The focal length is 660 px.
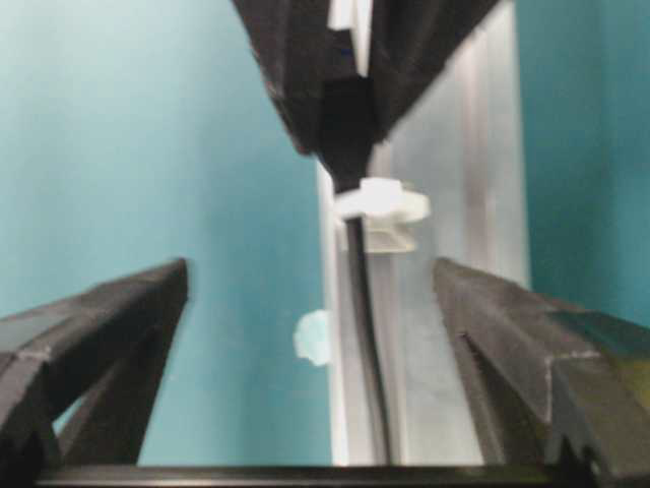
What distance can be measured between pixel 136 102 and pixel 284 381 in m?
0.104

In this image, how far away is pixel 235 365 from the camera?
217mm

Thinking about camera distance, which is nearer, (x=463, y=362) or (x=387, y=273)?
(x=463, y=362)

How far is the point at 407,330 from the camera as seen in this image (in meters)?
0.199

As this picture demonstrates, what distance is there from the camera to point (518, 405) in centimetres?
12.3

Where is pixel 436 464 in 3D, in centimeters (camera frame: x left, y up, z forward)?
(-3.5, -6.3, 19.9)

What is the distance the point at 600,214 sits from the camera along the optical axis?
0.745ft

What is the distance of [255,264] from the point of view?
0.218 m

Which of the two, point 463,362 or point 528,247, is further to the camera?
point 528,247

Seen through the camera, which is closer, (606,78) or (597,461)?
(597,461)

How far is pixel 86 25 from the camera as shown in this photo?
0.214 meters

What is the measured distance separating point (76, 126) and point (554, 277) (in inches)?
6.55

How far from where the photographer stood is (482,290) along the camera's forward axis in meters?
0.123

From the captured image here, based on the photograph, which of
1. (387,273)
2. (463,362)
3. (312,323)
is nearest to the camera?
(463,362)

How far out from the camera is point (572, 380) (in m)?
0.086

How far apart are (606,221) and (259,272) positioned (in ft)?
0.395

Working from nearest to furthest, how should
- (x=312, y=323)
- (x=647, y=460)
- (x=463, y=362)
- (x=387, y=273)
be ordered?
(x=647, y=460)
(x=463, y=362)
(x=387, y=273)
(x=312, y=323)

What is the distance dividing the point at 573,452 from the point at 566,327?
0.021 metres

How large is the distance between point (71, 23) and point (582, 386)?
19.5 cm

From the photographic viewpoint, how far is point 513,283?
5.03 inches

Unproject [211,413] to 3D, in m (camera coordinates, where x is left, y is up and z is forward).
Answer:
(0.036, -0.052, 0.217)

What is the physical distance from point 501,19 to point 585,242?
8.0 centimetres

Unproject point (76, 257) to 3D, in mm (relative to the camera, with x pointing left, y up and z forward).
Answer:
(79, -1, 213)
